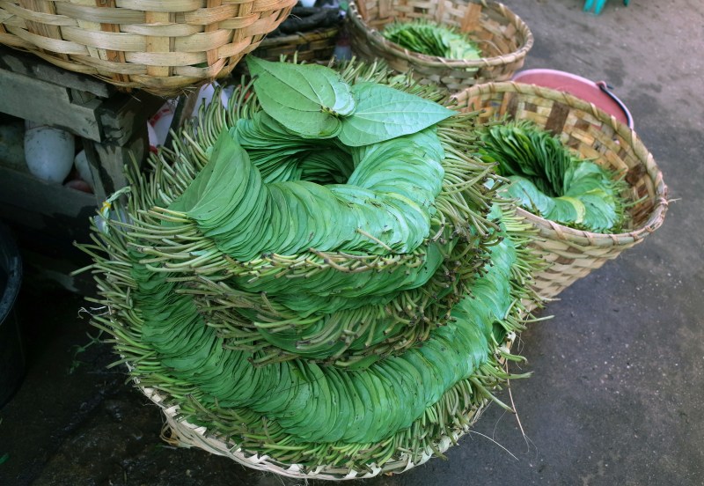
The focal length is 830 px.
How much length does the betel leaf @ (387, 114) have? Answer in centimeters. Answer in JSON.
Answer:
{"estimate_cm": 14}
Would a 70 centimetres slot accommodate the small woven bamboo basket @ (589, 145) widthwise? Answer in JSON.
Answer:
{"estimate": true}
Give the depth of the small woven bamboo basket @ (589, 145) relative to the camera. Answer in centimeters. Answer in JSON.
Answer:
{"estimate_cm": 173}
